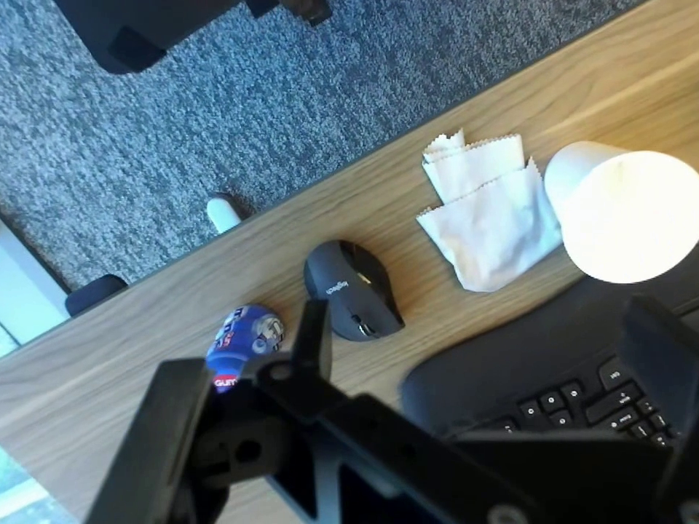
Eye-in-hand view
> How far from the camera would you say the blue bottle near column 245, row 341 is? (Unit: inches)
Somewhere near 17.4 inches.
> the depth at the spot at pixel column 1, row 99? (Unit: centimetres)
The spot at pixel column 1, row 99 sits about 119.9 centimetres away.
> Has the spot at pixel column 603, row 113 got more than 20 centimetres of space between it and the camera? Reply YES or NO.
YES
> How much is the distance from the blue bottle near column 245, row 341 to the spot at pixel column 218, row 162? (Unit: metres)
Looks like 0.855 metres.
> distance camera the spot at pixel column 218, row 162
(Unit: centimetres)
Depth: 121.8 centimetres.
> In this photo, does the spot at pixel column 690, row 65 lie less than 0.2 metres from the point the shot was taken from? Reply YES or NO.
NO
